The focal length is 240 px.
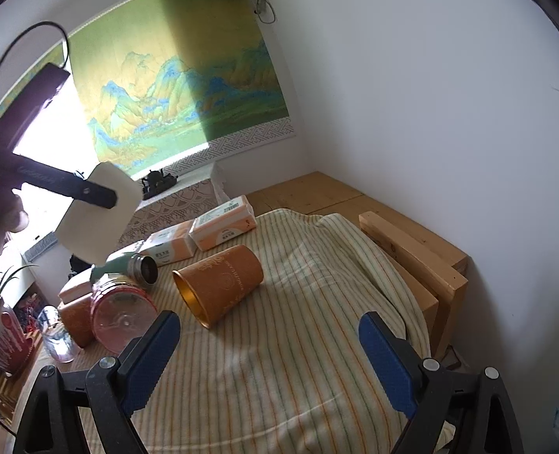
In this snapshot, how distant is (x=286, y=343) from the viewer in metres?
0.193

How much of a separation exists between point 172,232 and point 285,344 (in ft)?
1.086

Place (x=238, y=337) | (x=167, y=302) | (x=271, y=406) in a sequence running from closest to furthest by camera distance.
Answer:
(x=271, y=406), (x=238, y=337), (x=167, y=302)

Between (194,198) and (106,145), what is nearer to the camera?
(194,198)

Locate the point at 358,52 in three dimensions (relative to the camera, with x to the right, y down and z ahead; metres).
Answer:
(0.332, -0.729, 0.768)

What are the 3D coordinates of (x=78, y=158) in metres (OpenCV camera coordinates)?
(-1.574, -0.585, 1.357)

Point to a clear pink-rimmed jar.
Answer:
(122, 315)

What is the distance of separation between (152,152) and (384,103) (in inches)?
59.67

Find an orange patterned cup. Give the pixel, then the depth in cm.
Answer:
(220, 284), 23.0 cm

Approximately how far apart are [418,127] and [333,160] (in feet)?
2.725

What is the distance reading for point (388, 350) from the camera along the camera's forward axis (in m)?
0.076

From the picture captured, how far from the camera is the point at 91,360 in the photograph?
217 millimetres

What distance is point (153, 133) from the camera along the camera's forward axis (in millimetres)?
1469

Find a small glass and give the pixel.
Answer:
[56,338]

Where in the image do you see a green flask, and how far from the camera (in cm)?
[130,266], 30.8 cm

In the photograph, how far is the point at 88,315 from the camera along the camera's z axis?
9.68 inches

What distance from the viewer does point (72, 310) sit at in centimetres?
23.3

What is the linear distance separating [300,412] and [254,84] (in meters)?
1.810

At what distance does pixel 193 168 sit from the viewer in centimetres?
164.5

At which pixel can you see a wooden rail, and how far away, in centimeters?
(412, 249), 29.9 centimeters

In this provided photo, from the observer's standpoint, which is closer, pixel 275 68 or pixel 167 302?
pixel 167 302

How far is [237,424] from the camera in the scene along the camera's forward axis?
0.136m
